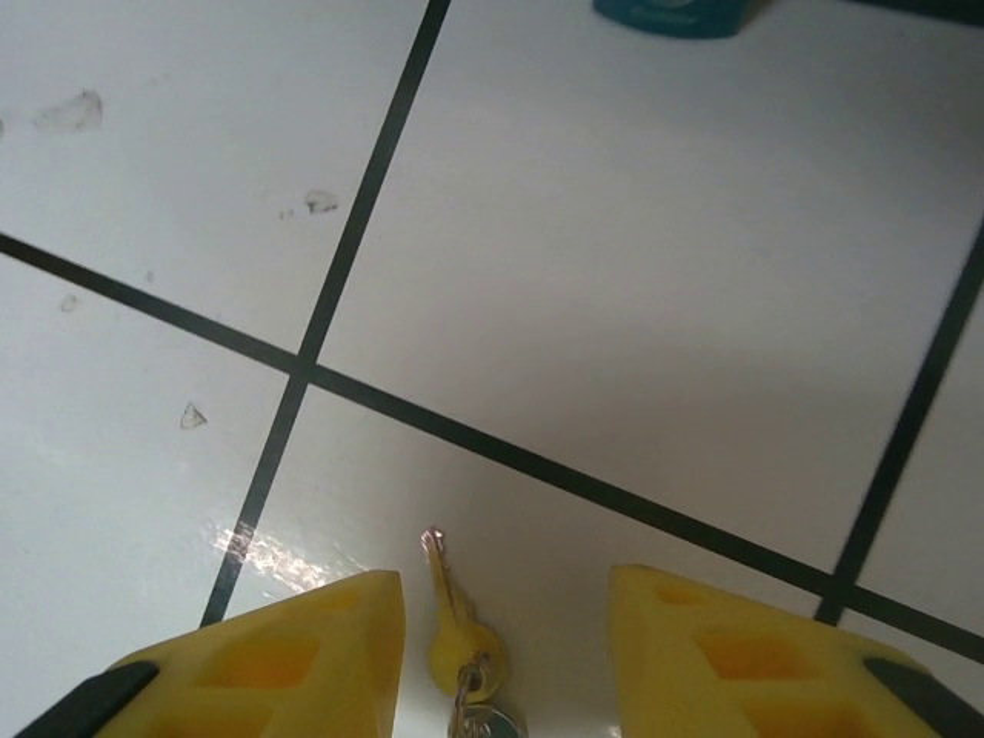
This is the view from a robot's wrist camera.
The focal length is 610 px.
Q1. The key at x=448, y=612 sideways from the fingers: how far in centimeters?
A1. 1.0 to the left

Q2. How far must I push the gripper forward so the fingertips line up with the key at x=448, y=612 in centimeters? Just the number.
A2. 1.0

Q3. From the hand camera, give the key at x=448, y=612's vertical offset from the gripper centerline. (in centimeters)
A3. 1.4 down

